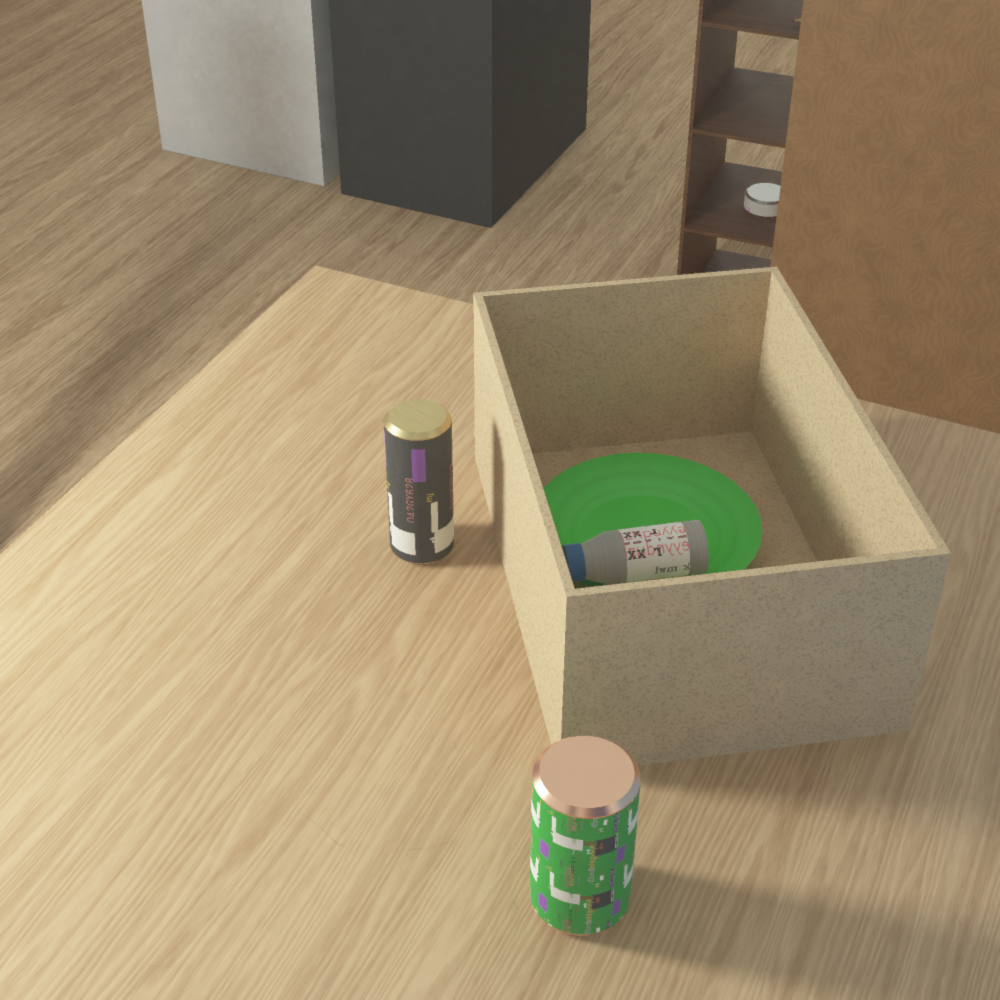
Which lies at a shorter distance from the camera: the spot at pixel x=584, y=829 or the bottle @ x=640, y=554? The spot at pixel x=584, y=829.
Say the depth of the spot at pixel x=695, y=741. About 1.13 m.
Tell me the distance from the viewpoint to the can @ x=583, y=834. About 0.95 m.
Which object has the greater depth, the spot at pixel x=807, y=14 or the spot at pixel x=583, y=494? The spot at pixel x=807, y=14.
